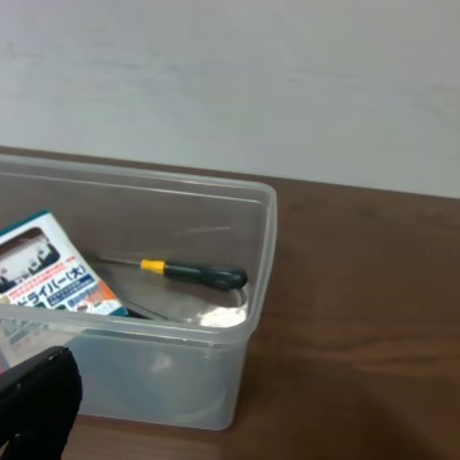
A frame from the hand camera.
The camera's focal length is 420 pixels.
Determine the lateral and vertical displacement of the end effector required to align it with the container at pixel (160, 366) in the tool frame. 5.7 cm to the left, 8.9 cm down.
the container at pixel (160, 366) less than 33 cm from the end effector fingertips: Yes.
